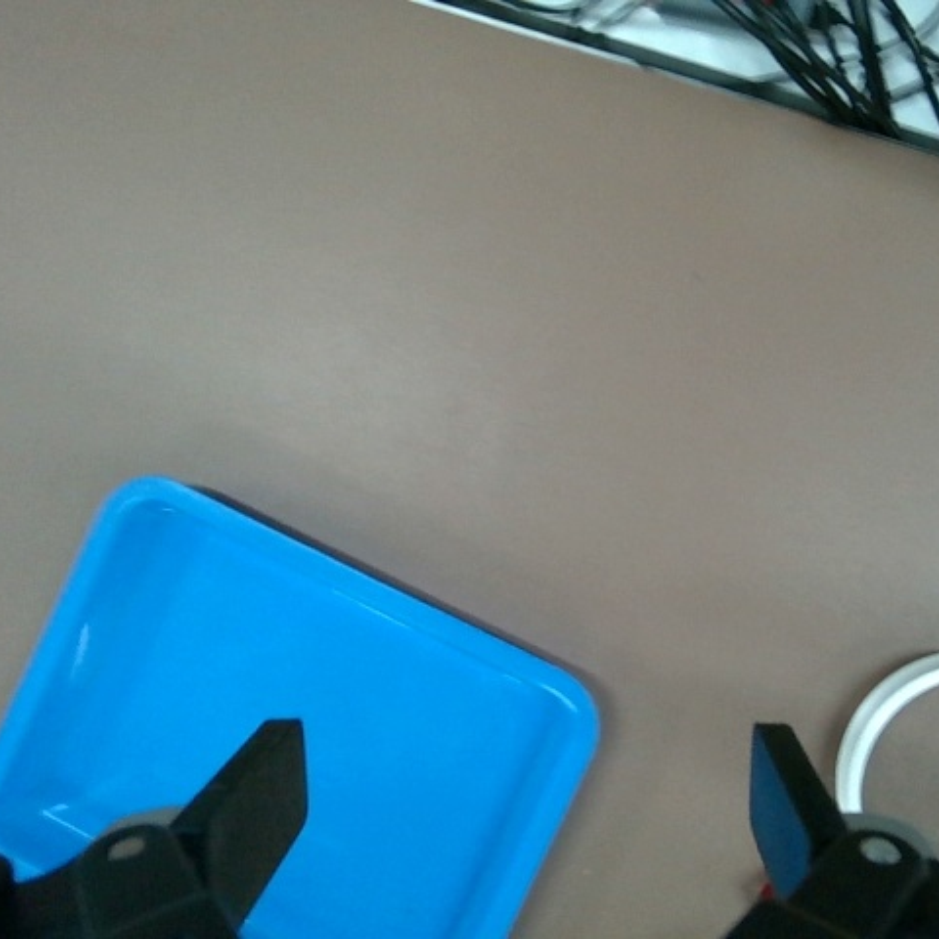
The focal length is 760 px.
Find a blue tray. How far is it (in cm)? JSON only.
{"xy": [533, 685], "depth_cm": 47.3}
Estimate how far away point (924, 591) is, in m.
0.464
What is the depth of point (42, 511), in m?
0.497
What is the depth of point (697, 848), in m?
0.467
